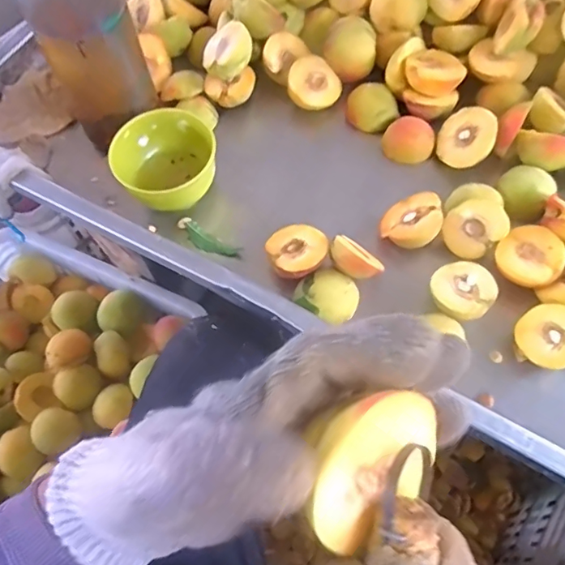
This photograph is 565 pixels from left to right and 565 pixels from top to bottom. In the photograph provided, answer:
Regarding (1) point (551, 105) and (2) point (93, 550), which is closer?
(2) point (93, 550)

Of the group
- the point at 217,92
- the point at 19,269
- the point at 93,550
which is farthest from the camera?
the point at 19,269

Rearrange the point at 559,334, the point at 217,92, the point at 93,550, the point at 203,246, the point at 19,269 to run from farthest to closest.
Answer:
1. the point at 19,269
2. the point at 217,92
3. the point at 203,246
4. the point at 559,334
5. the point at 93,550

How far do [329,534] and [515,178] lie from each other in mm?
481

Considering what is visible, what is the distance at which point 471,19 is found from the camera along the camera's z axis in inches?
24.70

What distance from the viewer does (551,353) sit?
47.8 cm

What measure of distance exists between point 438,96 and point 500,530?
0.560 meters

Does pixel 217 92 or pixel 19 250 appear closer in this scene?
pixel 217 92

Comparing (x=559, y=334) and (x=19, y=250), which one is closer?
(x=559, y=334)

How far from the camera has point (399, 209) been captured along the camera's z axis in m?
0.569

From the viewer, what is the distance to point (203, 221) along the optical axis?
63.0 centimetres

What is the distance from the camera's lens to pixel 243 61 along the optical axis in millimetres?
642

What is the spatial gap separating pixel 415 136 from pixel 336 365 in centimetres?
47.8

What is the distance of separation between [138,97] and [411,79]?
313mm

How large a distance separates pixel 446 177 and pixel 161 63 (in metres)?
0.366

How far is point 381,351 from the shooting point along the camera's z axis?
19.1 cm

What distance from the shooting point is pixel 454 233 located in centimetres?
55.1

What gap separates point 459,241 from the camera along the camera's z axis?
550mm

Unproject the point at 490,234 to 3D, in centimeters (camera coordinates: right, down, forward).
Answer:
(20.6, -4.5, 53.3)

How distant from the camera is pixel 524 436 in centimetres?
41.9

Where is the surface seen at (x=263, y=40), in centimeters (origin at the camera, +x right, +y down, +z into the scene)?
(-2.4, -28.6, 67.0)

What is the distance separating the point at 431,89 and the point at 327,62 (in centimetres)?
12.8

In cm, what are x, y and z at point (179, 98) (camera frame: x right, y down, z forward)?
(-12.2, -21.5, 65.3)
